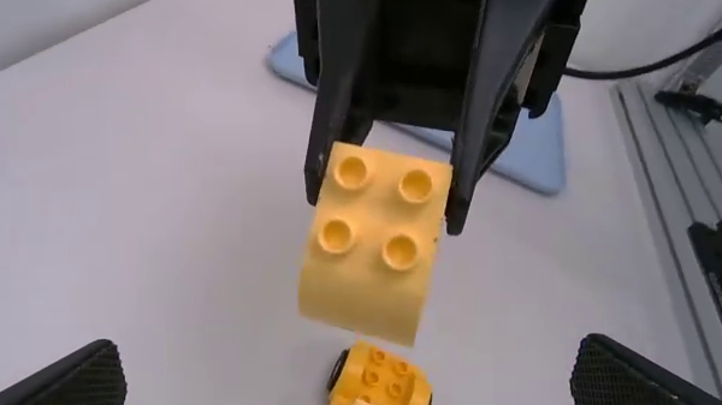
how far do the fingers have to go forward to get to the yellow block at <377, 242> 2.6 centimeters
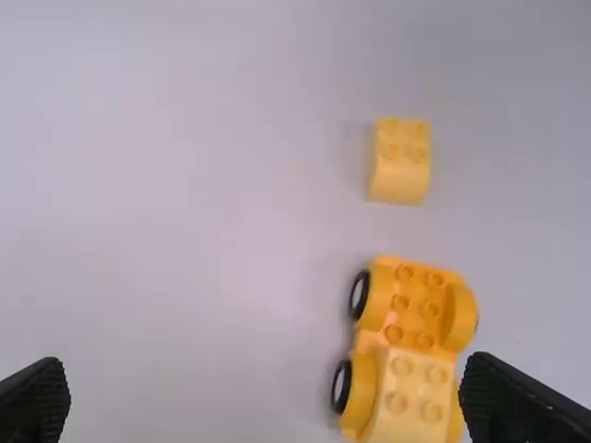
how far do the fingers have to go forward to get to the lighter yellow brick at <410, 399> 6.2 centimeters
